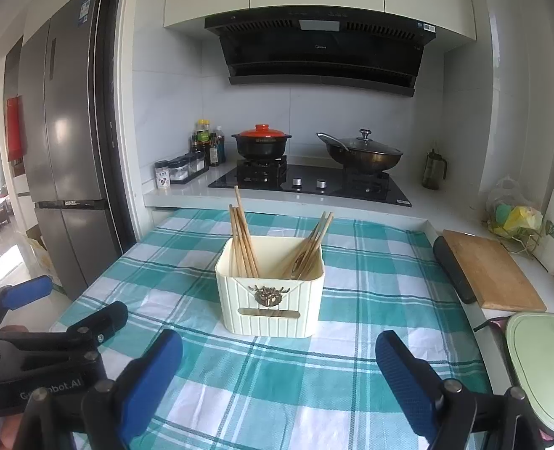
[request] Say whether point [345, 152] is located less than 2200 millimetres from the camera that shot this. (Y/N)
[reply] Y.
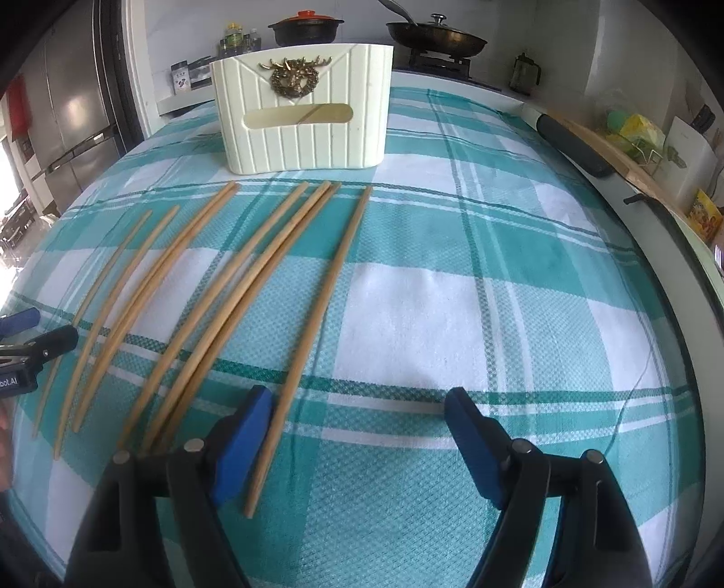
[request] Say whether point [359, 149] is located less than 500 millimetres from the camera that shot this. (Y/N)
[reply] Y.
